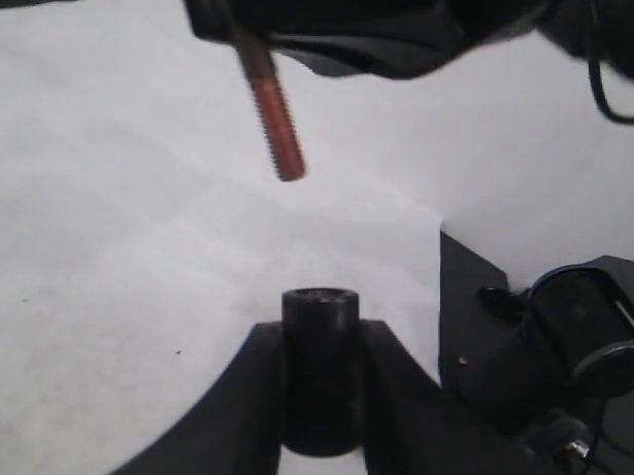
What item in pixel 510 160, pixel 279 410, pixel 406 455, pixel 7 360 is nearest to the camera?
pixel 406 455

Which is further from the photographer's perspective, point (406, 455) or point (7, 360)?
point (7, 360)

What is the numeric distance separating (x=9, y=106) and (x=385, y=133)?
42.5cm

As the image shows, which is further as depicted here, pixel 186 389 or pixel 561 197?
pixel 561 197

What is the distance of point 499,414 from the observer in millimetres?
431

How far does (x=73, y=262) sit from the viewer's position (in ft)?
1.16

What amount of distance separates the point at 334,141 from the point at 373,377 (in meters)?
0.62

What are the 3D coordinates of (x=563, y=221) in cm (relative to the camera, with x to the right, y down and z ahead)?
(32.8, -2.2, 68.6)

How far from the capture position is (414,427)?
0.08m

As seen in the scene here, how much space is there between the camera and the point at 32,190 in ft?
1.23

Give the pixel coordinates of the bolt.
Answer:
(276, 119)

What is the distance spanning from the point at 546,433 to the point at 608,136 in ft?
1.22

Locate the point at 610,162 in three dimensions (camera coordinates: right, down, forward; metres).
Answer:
(0.359, -0.092, 0.628)

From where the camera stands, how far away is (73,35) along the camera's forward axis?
1.808ft

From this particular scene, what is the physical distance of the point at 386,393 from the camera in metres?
0.09

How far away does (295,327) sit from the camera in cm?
10.7

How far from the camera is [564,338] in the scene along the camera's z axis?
1.293 feet

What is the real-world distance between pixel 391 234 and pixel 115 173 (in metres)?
0.32
